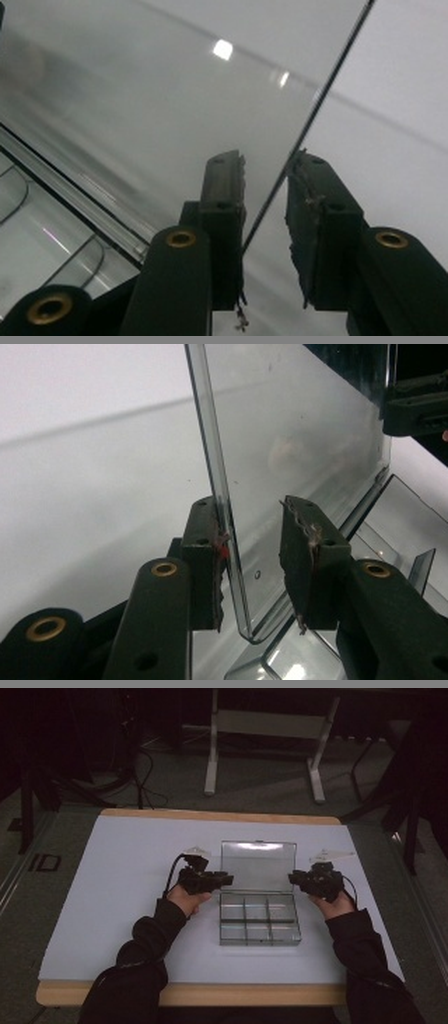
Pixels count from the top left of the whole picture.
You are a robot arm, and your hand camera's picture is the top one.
- So how far away from us is the lid seen at x=151, y=92 in this picture?
(A) 9.1 in
(B) 25.9 in
(C) 15.3 in
(D) 5.4 in
- A
- What depth does the camera see point x=363, y=261 at?
(A) 5.6 in
(B) 2.8 in
(C) 3.9 in
- B
- distance camera point x=190, y=17
(A) 10.6 in
(B) 5.3 in
- A
- Pick the nearer of point x=341, y=239 and point x=438, y=124.
(A) point x=341, y=239
(B) point x=438, y=124
- A
- So how far away from us is point x=166, y=46 in this picture?
(A) 10.0 in
(B) 5.8 in
- A
- Can you tell how far point x=347, y=96 is from the camera?
(A) 8.7 in
(B) 5.1 in
(C) 1.7 in
(D) 2.9 in
- A
